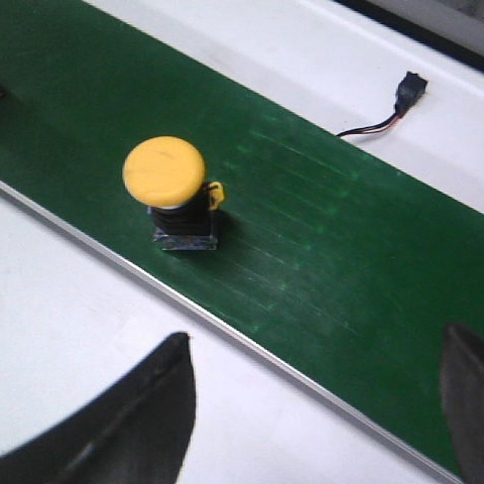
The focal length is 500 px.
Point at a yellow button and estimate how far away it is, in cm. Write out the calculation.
Pixel: (165, 165)
Edges: (123, 171), (205, 171)
Size in pixels = 205 - 123 = 82 px
Physical size ≈ 3.6 cm
Depth = focal length * physical size / size in pixels = 500 * 3.6 / 82 = 22.0 cm
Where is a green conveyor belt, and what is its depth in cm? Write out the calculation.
Pixel: (344, 264)
Edges: (252, 338), (354, 147)
Size in pixels = sqrt((354 - 252)^2 + (338 - 147)^2) = 217 px
Physical size ≈ 14.1 cm
Depth = focal length * physical size / size in pixels = 500 * 14.1 / 217 = 32.5 cm
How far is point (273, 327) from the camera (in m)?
0.285
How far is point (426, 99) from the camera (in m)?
0.439
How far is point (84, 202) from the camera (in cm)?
31.1
